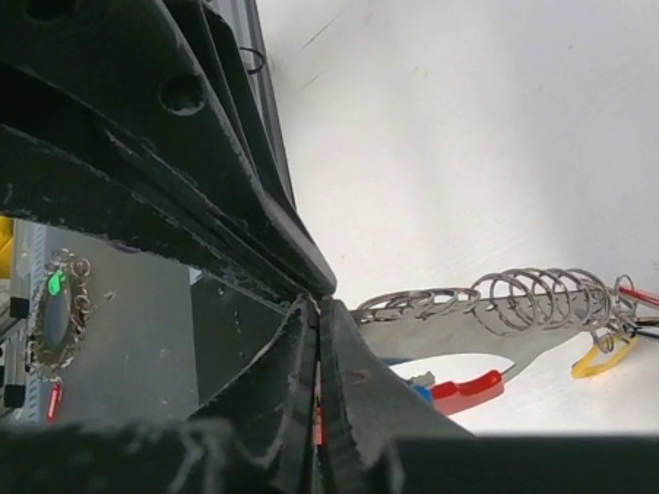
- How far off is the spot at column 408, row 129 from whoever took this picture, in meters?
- 0.452 m.
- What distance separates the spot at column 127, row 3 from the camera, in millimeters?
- 87 mm.
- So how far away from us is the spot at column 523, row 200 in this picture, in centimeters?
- 37.5 cm.
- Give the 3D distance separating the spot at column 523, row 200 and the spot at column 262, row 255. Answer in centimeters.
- 26.4 cm.
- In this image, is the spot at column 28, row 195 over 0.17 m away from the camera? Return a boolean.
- False
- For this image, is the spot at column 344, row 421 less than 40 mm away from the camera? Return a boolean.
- False
